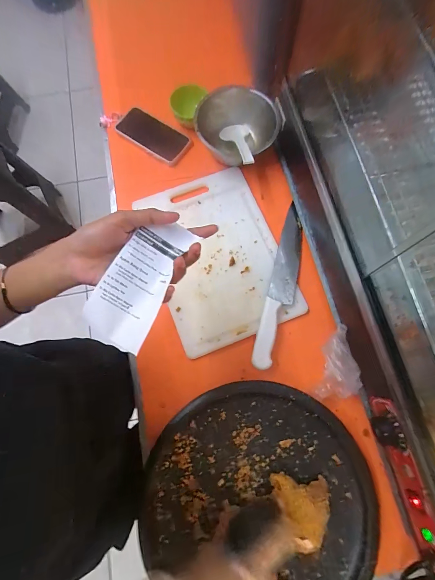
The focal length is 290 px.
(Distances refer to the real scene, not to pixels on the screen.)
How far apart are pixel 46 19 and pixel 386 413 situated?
224.4 centimetres

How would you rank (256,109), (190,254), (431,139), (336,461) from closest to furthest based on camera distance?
(190,254), (336,461), (431,139), (256,109)

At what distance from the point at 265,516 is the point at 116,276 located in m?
0.369

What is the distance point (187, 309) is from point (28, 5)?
1.908 m

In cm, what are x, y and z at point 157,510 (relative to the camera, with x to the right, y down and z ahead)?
(-8.8, 32.5, 43.2)

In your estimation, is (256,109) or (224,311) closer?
(224,311)

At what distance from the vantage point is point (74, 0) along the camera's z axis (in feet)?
4.313

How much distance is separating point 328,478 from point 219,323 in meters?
0.298

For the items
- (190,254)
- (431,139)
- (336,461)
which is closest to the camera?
(190,254)

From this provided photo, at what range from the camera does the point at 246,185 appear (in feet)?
2.029

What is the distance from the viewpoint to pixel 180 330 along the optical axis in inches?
21.35

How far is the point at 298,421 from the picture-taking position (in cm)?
47.0

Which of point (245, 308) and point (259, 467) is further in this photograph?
point (245, 308)

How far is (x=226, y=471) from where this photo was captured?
455mm

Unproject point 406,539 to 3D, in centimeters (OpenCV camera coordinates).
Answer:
(29.4, 38.8, 45.6)

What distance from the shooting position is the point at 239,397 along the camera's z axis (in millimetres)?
478

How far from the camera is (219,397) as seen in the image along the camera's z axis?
0.475 m

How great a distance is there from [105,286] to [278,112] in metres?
0.509

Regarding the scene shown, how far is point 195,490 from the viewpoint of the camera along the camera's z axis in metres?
0.446

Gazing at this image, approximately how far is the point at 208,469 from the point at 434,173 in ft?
1.901

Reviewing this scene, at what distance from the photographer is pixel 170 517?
1.416ft

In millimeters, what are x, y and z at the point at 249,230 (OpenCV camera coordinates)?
(65, -122, 599)

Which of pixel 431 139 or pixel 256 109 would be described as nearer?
pixel 431 139
